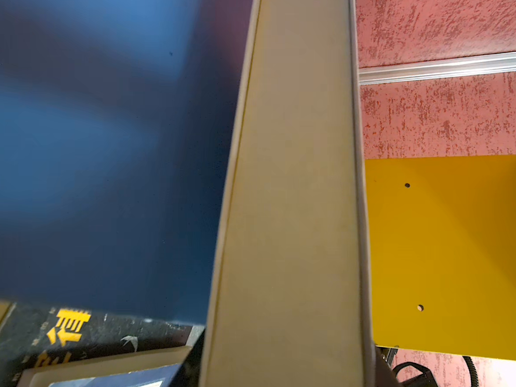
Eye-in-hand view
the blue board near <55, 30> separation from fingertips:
9.8cm.
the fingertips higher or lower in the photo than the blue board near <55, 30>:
Lower.
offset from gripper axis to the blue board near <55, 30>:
Left 4.9cm / up 8.4cm.
